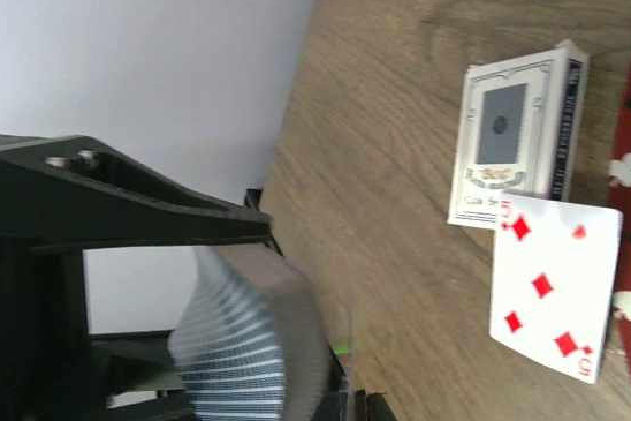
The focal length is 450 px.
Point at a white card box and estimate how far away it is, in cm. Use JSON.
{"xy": [523, 103], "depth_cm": 22.6}
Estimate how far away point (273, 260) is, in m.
0.127
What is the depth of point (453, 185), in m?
0.268
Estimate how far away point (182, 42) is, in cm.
50.9
